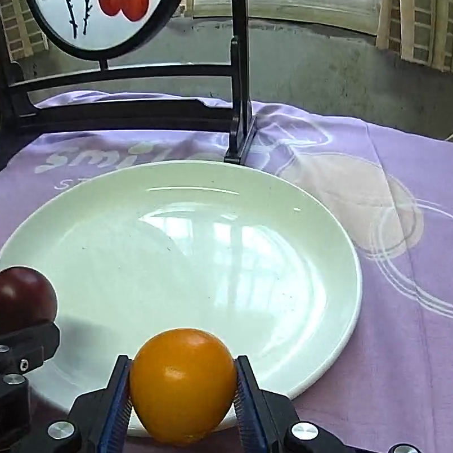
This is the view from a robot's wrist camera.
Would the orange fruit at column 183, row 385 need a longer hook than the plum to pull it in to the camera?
no
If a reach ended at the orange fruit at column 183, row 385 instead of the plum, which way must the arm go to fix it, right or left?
left
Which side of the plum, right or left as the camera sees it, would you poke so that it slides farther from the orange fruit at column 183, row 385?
right
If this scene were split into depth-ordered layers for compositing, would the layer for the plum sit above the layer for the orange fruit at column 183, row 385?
no
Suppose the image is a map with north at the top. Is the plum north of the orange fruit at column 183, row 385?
yes
